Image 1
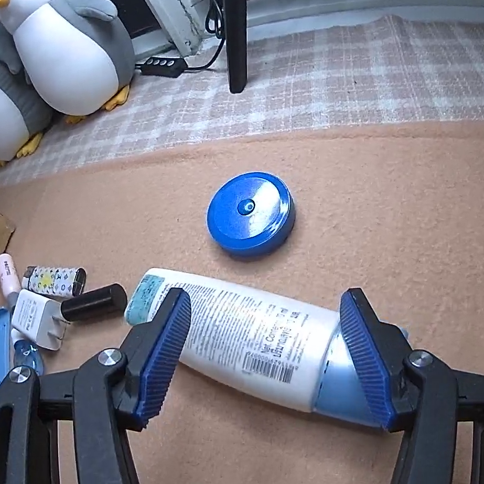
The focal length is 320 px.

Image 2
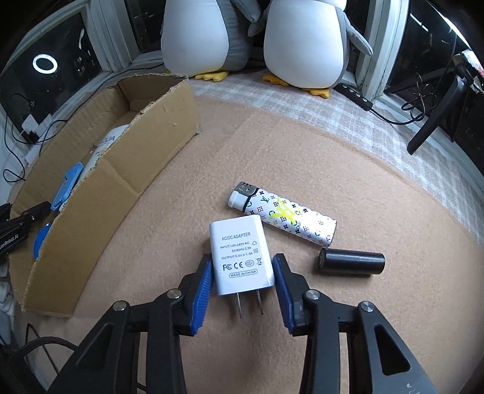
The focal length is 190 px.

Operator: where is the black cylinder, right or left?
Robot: Right
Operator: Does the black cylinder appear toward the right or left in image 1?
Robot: Left
